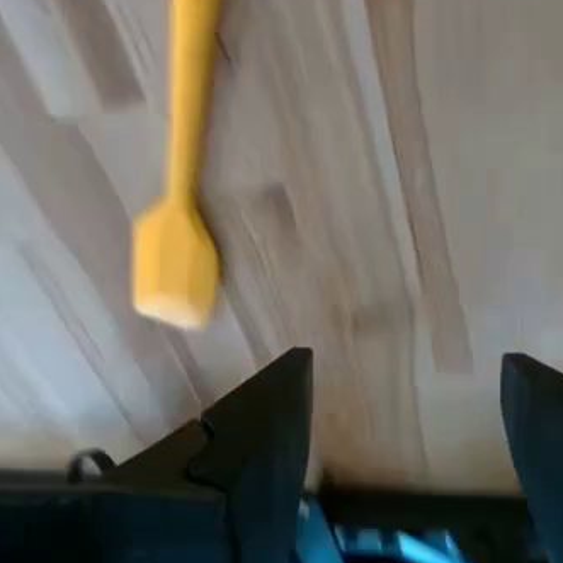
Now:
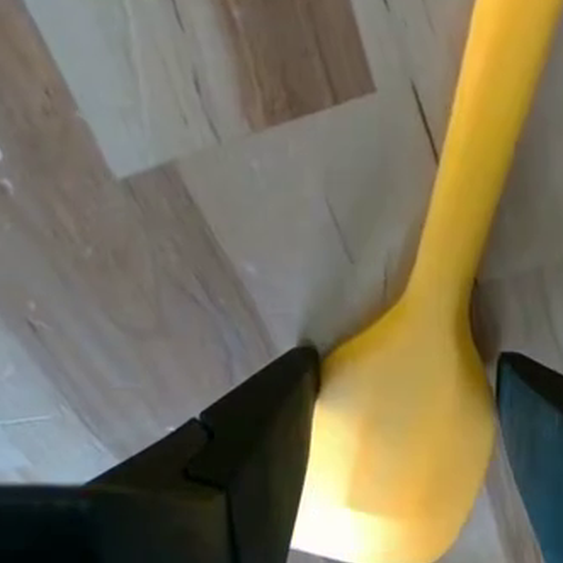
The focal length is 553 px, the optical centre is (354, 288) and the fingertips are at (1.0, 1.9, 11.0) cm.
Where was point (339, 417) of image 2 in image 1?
[152, 243]
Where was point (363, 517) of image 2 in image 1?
[164, 293]
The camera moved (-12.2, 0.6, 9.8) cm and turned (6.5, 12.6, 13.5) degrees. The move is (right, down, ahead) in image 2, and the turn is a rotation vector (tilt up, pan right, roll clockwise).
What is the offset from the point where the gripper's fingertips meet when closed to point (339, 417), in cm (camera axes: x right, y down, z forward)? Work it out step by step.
Match in image 1: (152, 243)
Lens distortion: small
Corrected for the turn = (152, 243) rotated by (-6.5, -12.6, -13.5) degrees = (2, 374)
Disparity in x = 2 - 339 = -337 px
Pixels from centre = 2 - 354 = -352 px
Depth = (focal length * move right - pixels from centre * move ahead) / disparity = (553 * (-12.2) - (-352) * 9.8) / (-337) = (-6746.6 - (-3449.6)) / (-337) = -3297 / (-337) = 9.8 cm
Right of the camera = (x - centre x) * depth / focal length = (339 - 354) * 9.8 / 553 = -0.3 cm
Down from the camera = (y - centre y) * depth / focal length = (417 - 288) * 9.8 / 553 = 2.3 cm
From the fingertips = (right, down, depth) - fingertips = (-0.3, 2.3, 9.8) - (1.0, 1.9, 11.0) = (-1.3, 0.4, -1.2) cm
Between the fingers? yes
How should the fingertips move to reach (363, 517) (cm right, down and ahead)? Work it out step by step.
Match in image 1: (164, 293)
Lens distortion: small
Corrected for the turn = (164, 293) rotated by (-6.5, -12.6, -13.5) degrees = (27, 425)
Disparity in x = 27 - 363 = -336 px
Pixels from centre = 27 - 354 = -327 px
Depth = (focal length * move right - pixels from centre * move ahead) / disparity = (553 * (-12.2) - (-327) * 9.8) / (-336) = (-6746.6 - (-3204.6)) / (-336) = -3542 / (-336) = 10.5 cm
Right of the camera = (x - centre x) * depth / focal length = (363 - 354) * 10.5 / 553 = 0.2 cm
Down from the camera = (y - centre y) * depth / focal length = (517 - 288) * 10.5 / 553 = 4.3 cm
From the fingertips = (right, down, depth) - fingertips = (0.2, 4.3, 10.5) - (1.0, 1.9, 11.0) = (-0.8, 2.4, -0.5) cm
Between the fingers? no
